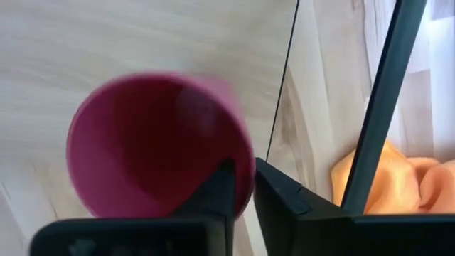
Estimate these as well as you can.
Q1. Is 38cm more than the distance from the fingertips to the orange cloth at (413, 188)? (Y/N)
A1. Y.

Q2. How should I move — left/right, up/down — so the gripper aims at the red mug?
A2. Left: 5.3cm and up: 0.6cm.

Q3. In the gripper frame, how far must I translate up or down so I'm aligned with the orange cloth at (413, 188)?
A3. Down: 10.9cm.

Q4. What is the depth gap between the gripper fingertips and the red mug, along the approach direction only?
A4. 4.0cm.

